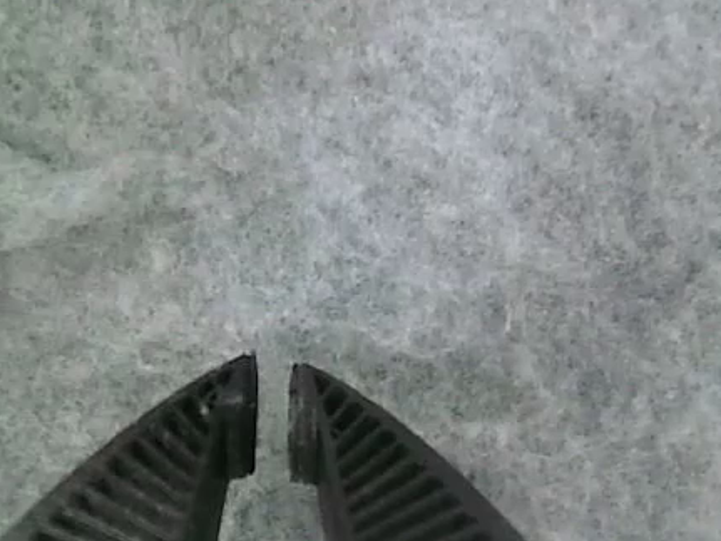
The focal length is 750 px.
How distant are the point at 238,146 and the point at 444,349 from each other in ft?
0.177

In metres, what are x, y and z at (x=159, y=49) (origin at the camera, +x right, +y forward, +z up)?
(-0.037, 0.139, 0.041)

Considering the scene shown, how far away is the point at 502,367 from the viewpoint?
143mm

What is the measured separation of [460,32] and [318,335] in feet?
0.213

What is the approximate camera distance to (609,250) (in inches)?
5.83

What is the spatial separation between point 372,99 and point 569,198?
4.3 cm

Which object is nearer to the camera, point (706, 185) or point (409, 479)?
point (409, 479)

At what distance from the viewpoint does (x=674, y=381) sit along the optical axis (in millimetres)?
148

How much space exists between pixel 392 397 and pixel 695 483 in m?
0.061

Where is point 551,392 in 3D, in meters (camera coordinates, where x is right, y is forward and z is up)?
(0.036, 0.144, -0.023)

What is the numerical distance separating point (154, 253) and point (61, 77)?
0.120 feet

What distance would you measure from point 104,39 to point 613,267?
0.105m

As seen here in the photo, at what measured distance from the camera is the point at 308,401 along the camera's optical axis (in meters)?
0.119

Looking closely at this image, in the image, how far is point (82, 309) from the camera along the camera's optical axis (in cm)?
13.3

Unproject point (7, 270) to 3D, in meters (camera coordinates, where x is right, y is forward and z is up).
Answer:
(-0.062, 0.131, 0.000)

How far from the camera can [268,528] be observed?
135 millimetres

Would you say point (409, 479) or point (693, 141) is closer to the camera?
point (409, 479)

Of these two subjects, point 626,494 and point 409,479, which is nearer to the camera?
point 409,479

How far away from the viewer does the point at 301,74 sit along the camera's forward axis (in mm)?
143

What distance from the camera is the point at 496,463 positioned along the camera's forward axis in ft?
0.465

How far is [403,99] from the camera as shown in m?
0.145
